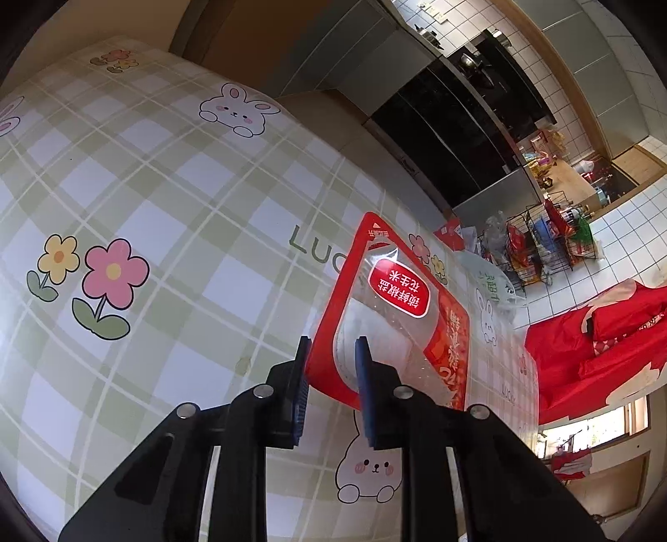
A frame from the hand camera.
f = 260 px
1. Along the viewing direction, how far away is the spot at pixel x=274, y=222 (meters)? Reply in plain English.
About 0.179 meters.
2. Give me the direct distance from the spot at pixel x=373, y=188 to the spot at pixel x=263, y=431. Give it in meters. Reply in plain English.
Close to 0.277 meters.
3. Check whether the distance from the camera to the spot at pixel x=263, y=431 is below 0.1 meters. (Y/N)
Y.
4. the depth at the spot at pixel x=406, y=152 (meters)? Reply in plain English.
Depth: 1.611 meters.
